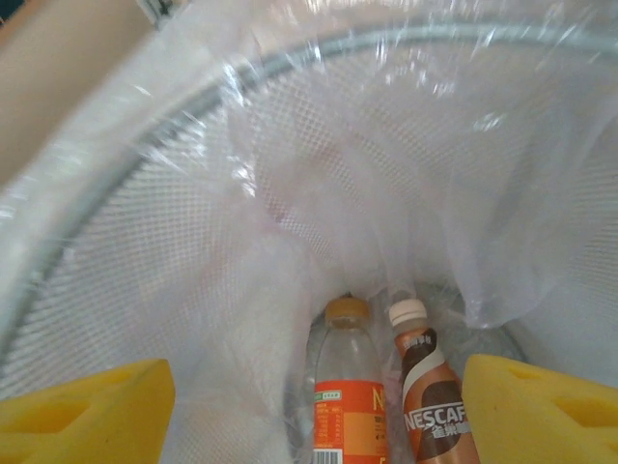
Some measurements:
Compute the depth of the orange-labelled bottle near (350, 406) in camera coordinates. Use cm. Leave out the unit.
28.8

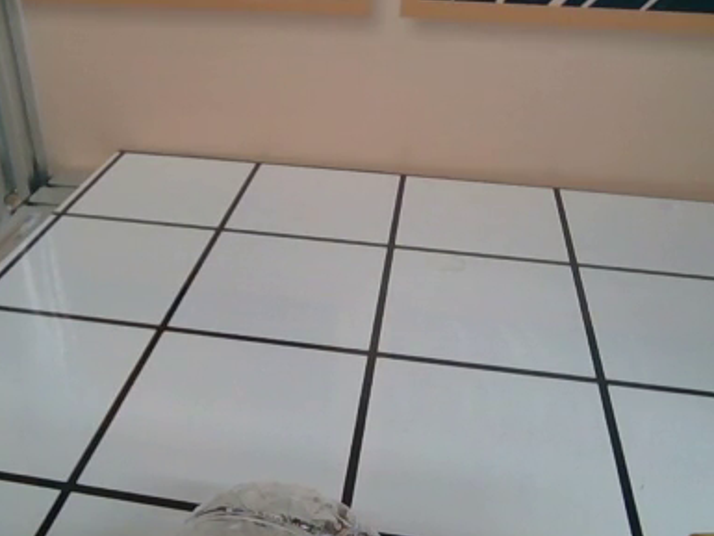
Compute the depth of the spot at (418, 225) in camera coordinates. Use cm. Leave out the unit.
44.1

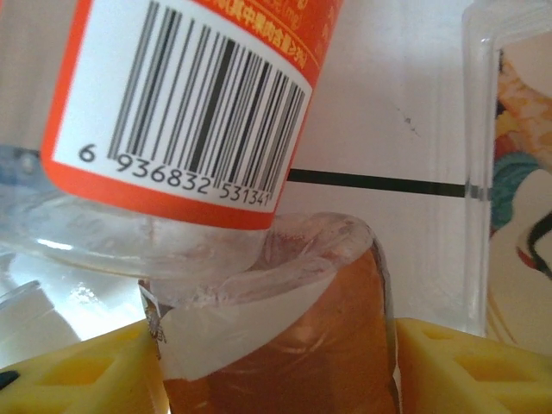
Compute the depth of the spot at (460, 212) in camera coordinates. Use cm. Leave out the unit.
10.6

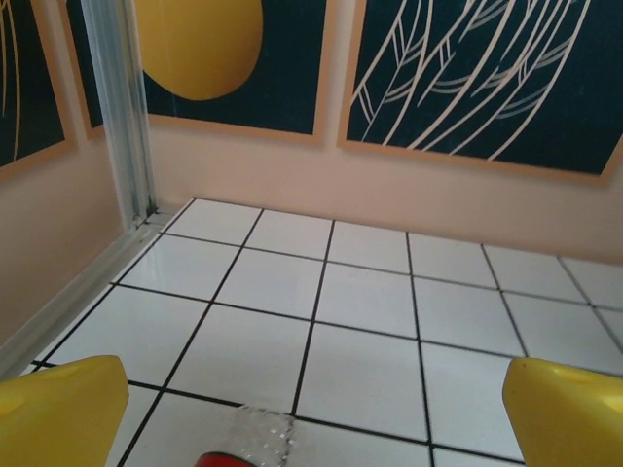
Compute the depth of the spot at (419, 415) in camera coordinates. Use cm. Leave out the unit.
28.9

